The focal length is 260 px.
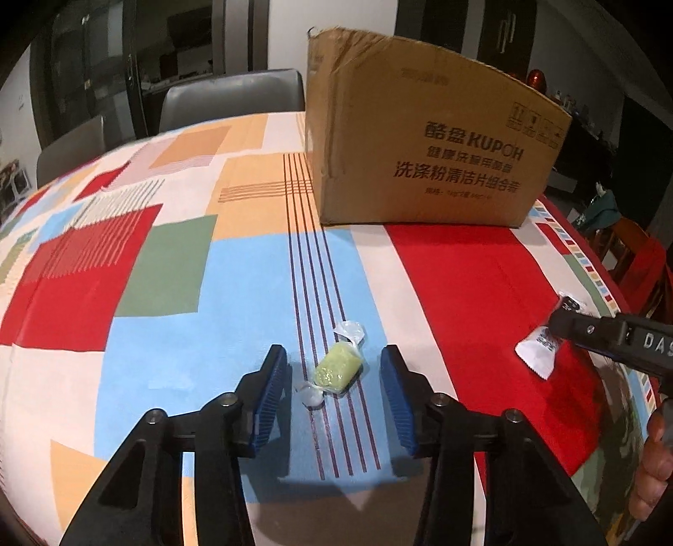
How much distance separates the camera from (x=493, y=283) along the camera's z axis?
0.181m

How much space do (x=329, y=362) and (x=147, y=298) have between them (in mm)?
136

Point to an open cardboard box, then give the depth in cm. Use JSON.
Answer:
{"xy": [425, 155], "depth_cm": 16.1}

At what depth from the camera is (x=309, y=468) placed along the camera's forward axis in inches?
3.85

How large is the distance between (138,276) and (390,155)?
0.209 meters

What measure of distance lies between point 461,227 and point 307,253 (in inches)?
5.97

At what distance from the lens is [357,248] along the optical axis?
192 millimetres

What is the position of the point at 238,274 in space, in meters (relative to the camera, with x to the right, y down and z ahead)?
(-0.065, -0.008, 0.169)

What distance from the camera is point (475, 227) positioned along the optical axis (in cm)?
22.7

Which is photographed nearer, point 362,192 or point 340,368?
point 340,368

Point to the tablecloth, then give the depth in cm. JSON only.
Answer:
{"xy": [126, 269], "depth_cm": 16.5}

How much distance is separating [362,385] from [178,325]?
115 millimetres

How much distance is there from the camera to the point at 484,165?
169 millimetres

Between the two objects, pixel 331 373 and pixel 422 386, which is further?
pixel 331 373

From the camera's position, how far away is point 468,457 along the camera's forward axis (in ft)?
0.163

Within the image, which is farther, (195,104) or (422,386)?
(195,104)

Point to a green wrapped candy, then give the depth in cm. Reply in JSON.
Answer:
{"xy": [337, 371], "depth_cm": 12.2}

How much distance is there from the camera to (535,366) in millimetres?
127

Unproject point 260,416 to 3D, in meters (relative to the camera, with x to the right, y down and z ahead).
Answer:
(-0.023, 0.041, 0.072)

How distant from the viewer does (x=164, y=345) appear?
0.425 ft
